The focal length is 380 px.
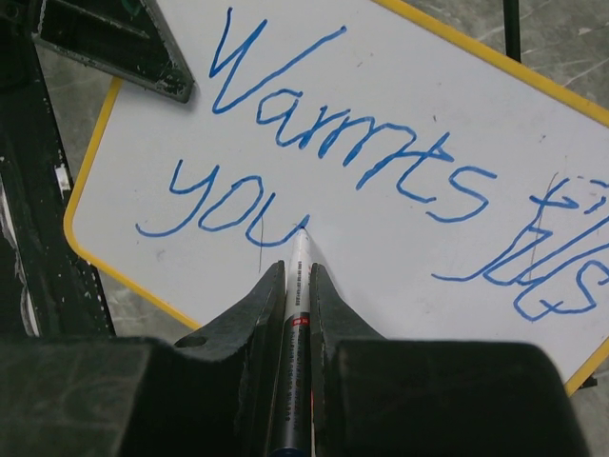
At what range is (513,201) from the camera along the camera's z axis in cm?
17.0

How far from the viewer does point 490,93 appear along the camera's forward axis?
164mm

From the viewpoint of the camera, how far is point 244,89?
0.610 ft

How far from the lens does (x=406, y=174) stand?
177mm

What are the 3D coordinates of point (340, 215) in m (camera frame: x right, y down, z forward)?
(0.014, -0.005, 0.187)

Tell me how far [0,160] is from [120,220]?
280mm

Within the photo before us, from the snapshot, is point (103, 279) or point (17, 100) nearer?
point (103, 279)

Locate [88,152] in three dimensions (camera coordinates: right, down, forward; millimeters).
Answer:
(-128, -42, 213)

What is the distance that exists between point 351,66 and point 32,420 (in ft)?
0.57

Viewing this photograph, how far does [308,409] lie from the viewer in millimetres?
90

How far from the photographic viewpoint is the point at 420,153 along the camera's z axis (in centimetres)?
17.4

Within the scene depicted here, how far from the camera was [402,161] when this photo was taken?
0.18m

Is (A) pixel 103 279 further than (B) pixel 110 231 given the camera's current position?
Yes

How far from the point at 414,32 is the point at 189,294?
178 mm

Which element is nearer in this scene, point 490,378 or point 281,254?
point 490,378

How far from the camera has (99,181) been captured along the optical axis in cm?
21.4

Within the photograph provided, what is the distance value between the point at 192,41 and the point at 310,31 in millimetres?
61
